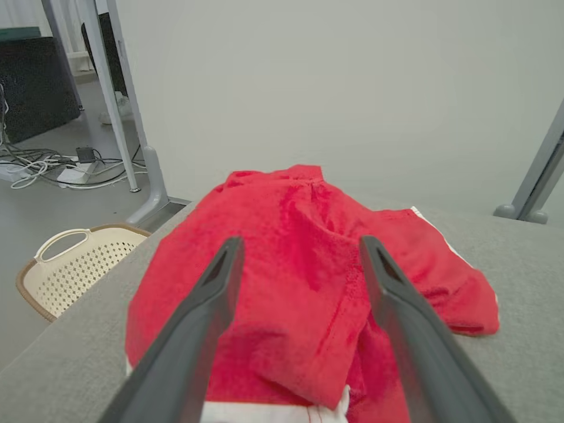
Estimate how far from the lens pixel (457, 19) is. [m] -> 0.485 meters from the camera.
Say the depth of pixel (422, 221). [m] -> It's 0.312 meters away.
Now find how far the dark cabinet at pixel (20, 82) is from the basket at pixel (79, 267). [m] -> Just about 1.343 meters.
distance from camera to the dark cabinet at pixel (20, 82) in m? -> The camera is 1.457 meters from the dark cabinet at pixel (20, 82).
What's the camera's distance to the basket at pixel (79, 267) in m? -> About 0.673 meters.
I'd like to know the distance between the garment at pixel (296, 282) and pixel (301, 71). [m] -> Around 0.566 meters, point to point.
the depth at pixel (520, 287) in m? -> Close to 0.227 meters.
